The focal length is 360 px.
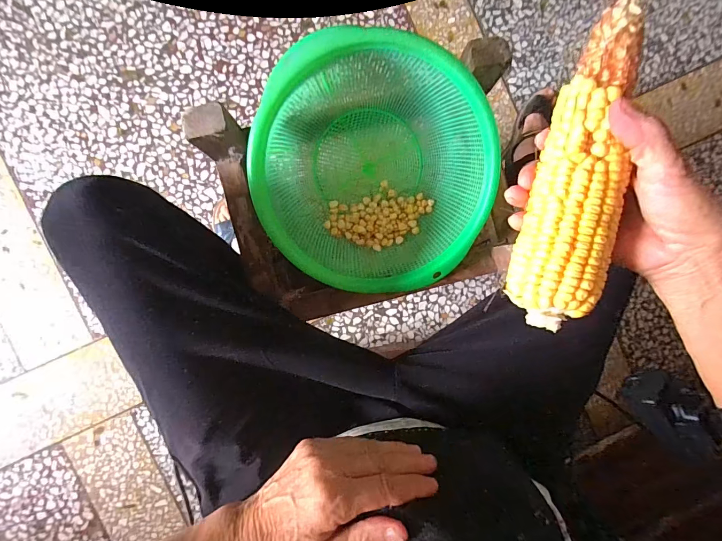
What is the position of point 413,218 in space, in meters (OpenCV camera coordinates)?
(0.072, -0.070, 0.487)

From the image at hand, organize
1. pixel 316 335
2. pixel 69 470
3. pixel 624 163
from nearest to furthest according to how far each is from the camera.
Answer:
pixel 624 163 < pixel 316 335 < pixel 69 470

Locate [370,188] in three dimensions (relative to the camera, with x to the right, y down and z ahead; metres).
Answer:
(0.012, -0.109, 0.480)

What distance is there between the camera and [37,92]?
77.8 centimetres

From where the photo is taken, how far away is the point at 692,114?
889 mm

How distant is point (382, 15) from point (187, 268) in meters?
0.775

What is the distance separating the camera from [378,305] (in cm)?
80.3

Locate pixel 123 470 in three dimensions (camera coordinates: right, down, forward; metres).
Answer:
(-0.507, 0.428, 0.776)

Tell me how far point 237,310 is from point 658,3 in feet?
3.990

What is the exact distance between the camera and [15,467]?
0.760 meters

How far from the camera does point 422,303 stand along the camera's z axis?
81.3 cm

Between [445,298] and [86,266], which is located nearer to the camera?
[86,266]

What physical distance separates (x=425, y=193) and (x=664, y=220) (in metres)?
0.291

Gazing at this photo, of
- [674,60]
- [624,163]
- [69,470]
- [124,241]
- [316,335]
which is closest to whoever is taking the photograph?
[624,163]

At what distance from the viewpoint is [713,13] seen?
886 mm

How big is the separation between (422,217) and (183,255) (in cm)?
29.6

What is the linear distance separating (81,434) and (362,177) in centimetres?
80.5

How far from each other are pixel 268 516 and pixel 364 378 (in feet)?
0.547

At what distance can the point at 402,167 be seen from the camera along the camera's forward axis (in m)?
0.477

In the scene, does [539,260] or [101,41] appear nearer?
[539,260]

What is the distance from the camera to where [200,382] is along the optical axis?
0.335 metres

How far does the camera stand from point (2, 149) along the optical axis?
76.5 cm
